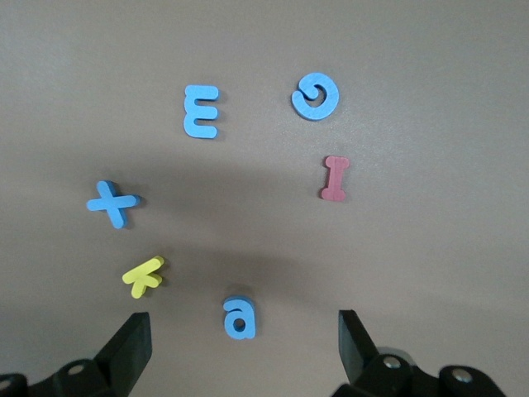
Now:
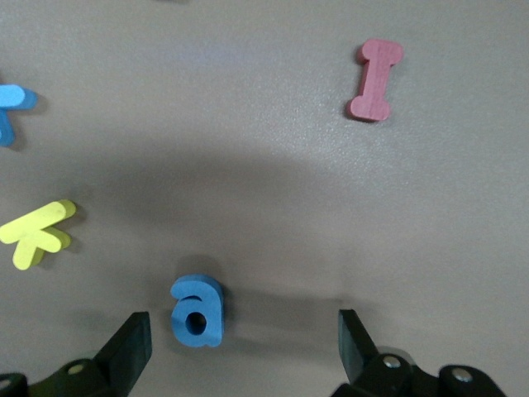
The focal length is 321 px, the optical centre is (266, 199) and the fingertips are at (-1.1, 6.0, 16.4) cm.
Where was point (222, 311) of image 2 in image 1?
[255, 316]
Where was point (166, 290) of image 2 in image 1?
[220, 306]
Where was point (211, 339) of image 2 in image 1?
[248, 334]
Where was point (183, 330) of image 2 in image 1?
[232, 329]
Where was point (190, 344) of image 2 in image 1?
[236, 337]
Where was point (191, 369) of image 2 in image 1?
[237, 353]
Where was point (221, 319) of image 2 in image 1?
[254, 321]
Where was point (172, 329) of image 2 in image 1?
[225, 329]
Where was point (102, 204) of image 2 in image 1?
[179, 257]
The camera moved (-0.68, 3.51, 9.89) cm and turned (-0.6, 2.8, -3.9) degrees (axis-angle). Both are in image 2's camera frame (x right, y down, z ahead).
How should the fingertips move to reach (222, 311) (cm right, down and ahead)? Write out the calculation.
Same point in image 1: (255, 316)
Lens distortion: small, but there's too little parallax to triangulate reliably
Estimated depth ≈ 15.0 cm
Right of the camera = (x − centre x) × depth ÷ focal length = (222 − 266) × 15.0 ÷ 321 = -2.1 cm
Down from the camera = (y − centre y) × depth ÷ focal length = (311 − 199) × 15.0 ÷ 321 = 5.2 cm
Offset = (right, down, depth) − fingertips = (-2.1, 5.2, 15.0) − (-1.1, 6.0, 16.4) = (-1.0, -0.8, -1.4) cm
Would the fingertips close on that exact spot? yes
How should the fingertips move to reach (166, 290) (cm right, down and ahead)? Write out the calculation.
Same point in image 1: (220, 306)
Lens distortion: small
Corrected for the turn = (220, 306) rotated by (0.6, -2.8, 3.9) degrees = (197, 299)
Shift in x = 197 − 166 = 31 px
Pixels from centre = 197 − 266 = -69 px
Depth = (focal length × move right − pixels from centre × move ahead) ÷ shift = (321 × (-0.68) − (-69) × 9.89) ÷ 31 = (-218.28 − (-682.41)) ÷ 31 = 464.13 ÷ 31 = 15.0 cm
Right of the camera = (x − centre x) × depth ÷ focal length = (166 − 266) × 15.0 ÷ 321 = -4.7 cm
Down from the camera = (y − centre y) × depth ÷ focal length = (290 − 199) × 15.0 ÷ 321 = 4.3 cm
Offset = (right, down, depth) − fingertips = (-4.7, 4.3, 15.0) − (-1.1, 6.0, 16.4) = (-3.6, -1.7, -1.4) cm
Would the fingertips close on that exact spot? no
